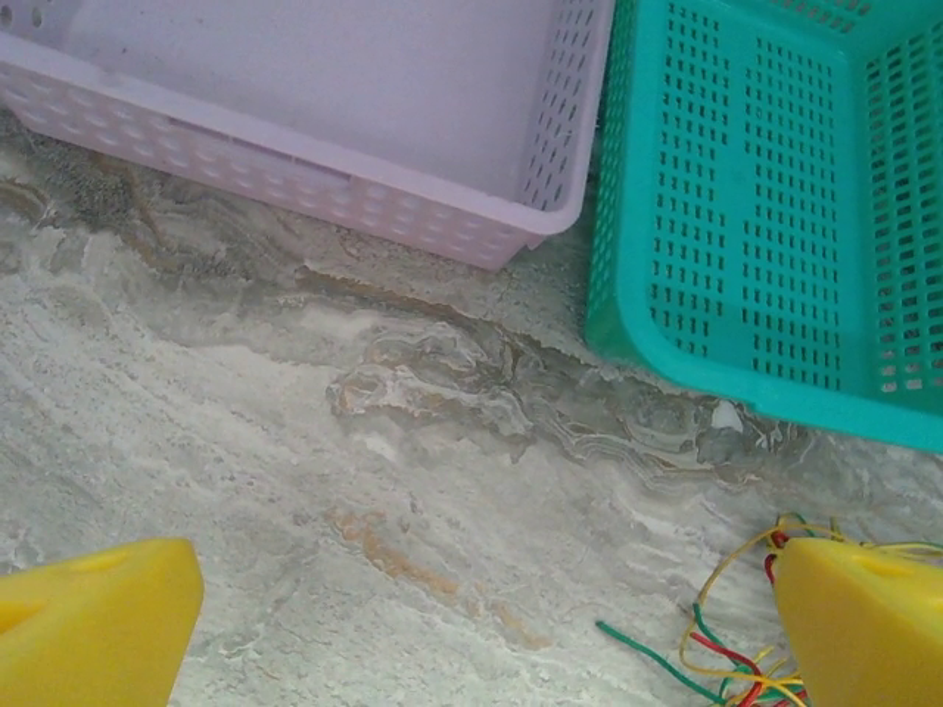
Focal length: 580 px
Which image half, right or left, should the arm drop a lid in so it is on the other side from the part of the teal basket located at 707,295? Left.
Which direction, right or left, would you tug the teal basket located at 707,295 to get it farther from the middle of the image? Right.
